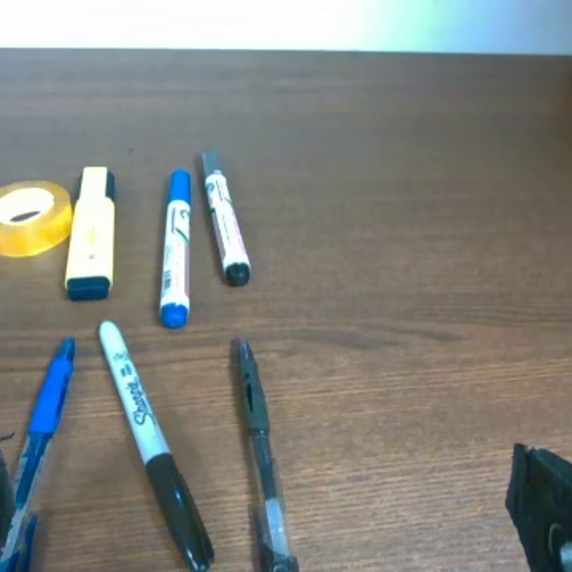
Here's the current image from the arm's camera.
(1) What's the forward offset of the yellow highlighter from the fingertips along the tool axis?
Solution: 0.220 meters along the approach axis.
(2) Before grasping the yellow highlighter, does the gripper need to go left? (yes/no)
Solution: yes
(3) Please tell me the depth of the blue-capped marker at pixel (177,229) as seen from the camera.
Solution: Estimated at 0.326 meters.
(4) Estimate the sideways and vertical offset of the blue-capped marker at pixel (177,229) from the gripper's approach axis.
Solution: Aligning the claw with the blue-capped marker at pixel (177,229) in gripper coordinates takes 0.057 meters left and 0.033 meters down.
